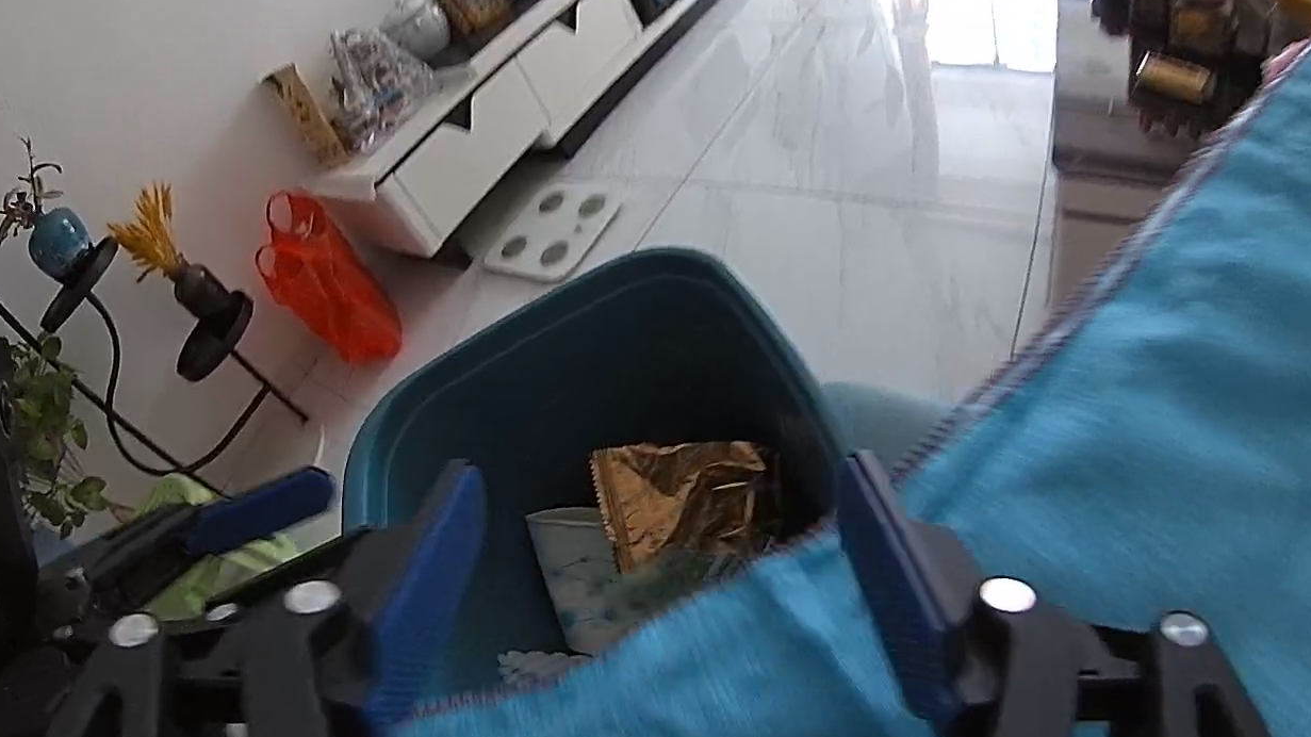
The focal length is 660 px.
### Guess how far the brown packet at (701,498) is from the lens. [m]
0.280 meters.

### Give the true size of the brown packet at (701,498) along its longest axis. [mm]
78 millimeters.

